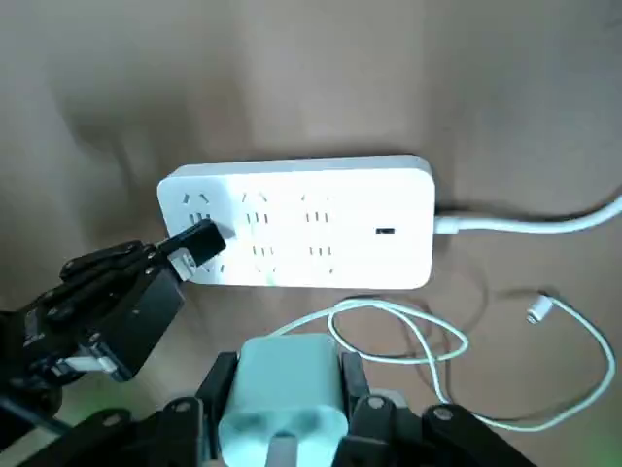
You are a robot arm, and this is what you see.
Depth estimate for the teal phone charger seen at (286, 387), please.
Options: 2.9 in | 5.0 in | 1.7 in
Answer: 5.0 in
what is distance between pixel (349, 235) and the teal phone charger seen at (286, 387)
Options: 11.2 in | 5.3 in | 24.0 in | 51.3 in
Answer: 5.3 in
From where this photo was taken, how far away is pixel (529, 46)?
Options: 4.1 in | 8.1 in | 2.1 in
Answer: 8.1 in
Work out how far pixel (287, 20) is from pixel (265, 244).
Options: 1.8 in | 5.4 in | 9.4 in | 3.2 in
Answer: 5.4 in
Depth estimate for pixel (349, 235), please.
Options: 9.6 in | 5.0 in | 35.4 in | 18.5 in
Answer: 9.6 in
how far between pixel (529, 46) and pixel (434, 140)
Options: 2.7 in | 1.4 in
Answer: 2.7 in
